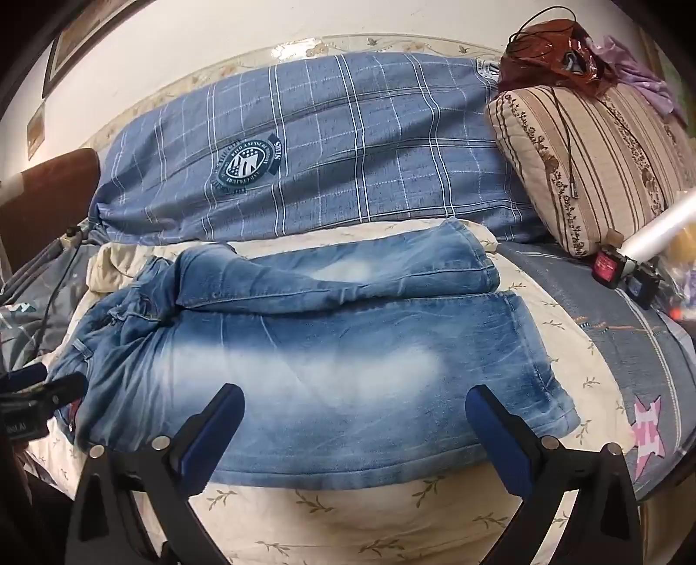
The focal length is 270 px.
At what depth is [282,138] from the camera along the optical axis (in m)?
0.459

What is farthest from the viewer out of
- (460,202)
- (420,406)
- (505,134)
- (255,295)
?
(460,202)

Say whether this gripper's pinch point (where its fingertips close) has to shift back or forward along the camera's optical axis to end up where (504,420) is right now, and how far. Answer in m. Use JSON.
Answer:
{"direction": "back", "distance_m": 0.052}

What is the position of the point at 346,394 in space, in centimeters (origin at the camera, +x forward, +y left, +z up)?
(19.4, 0.4, -6.7)

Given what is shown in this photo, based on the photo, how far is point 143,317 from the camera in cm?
26.6

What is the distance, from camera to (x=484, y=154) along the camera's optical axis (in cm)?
43.0

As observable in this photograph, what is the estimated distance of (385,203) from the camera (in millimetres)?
453

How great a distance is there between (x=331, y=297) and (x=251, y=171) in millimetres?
376

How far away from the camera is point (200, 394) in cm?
20.1

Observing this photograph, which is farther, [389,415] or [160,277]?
[160,277]

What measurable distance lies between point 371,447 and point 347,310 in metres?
0.133

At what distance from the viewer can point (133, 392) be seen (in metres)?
0.194

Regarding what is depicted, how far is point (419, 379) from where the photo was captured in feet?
0.631

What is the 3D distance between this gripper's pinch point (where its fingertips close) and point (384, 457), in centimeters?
6.6

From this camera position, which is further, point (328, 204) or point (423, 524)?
point (328, 204)

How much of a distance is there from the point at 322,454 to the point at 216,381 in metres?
0.120

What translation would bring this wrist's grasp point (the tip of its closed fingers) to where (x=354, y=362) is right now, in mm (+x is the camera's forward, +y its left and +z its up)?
(88, -1, -11)

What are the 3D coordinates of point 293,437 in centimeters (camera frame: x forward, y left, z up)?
(16.9, 4.1, -9.3)

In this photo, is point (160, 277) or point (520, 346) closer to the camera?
point (520, 346)

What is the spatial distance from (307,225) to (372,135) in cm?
21.4

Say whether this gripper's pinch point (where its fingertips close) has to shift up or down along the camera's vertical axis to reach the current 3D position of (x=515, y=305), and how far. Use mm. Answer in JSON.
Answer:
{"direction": "up", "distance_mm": 37}

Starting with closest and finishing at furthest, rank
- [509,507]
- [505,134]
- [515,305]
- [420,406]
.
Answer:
[509,507] < [420,406] < [515,305] < [505,134]

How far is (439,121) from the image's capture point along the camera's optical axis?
0.416 m

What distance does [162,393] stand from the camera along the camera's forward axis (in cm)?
20.0

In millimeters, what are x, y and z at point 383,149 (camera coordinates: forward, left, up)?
(436, -59, 291)

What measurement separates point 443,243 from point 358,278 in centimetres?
11.1

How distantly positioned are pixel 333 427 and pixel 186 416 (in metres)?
0.129
